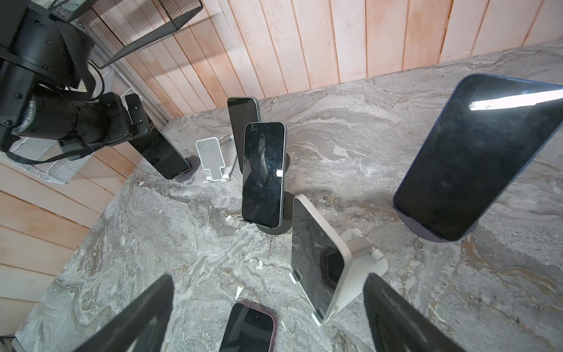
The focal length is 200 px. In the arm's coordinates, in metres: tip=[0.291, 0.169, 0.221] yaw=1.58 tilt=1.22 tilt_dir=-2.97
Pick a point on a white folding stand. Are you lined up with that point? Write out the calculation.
White folding stand: at (363, 253)
Spot straight below the gripper: (334, 327)
Error right in the image ≈ 0.054 m
Error up in the image ≈ 0.065 m
Image right, in the arm's axes = (cos(yaw), sin(yaw)) = (cos(1.58), sin(1.58)) = (-0.009, 1.000)
Image up, in the arm's axes = (-sin(yaw), cos(yaw)) = (-1.000, -0.009)
Move = error right * image right + error up * image up = 0.054 * (-0.009, 1.000) + 0.065 * (-1.000, -0.009) = (-0.065, 0.053) m
New position = tip + move = (0.291, 0.169) + (-0.065, 0.053) = (0.226, 0.222) m
Distance to move = sqrt((-0.065)^2 + 0.053^2) = 0.084 m
Lined up (within 0.02 m)? 0.084 >= 0.02, so no
